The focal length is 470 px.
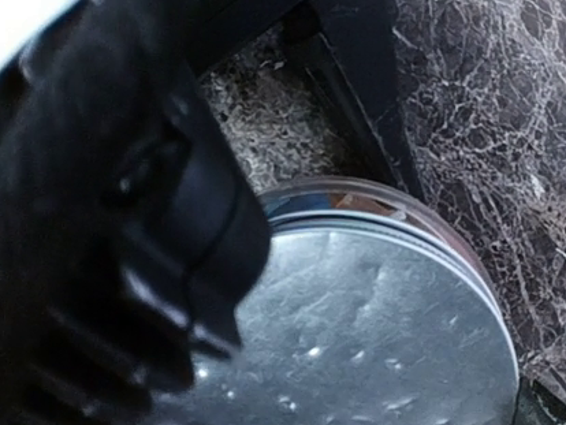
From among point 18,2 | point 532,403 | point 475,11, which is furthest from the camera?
point 475,11

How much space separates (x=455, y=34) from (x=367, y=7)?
0.07 metres

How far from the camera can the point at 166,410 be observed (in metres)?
0.09

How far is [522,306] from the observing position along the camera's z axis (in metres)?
0.16

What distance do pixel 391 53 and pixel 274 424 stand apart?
87 millimetres

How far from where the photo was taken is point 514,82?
0.505ft

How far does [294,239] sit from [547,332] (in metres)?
0.13

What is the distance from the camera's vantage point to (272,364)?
0.295 feet

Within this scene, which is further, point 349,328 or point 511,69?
point 511,69

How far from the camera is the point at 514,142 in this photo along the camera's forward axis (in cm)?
15.5

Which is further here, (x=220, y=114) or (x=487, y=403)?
(x=220, y=114)

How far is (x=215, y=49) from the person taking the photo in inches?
3.70

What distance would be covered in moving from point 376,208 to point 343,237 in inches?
0.60

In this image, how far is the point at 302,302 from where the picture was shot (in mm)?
88

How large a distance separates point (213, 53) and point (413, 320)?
0.07 metres

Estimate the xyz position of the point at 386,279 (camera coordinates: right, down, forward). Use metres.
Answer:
(0.019, 0.013, 0.085)

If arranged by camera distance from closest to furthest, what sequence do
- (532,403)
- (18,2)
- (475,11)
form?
(18,2)
(532,403)
(475,11)

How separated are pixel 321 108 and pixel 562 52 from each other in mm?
98

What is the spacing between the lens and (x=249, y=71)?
0.527ft

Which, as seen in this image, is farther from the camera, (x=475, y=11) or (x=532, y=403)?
(x=475, y=11)

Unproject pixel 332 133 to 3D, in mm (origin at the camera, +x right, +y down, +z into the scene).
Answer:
(17, -27, 160)

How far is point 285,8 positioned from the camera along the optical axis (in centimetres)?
9.3

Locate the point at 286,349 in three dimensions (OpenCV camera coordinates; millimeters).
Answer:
(0, 27, 89)
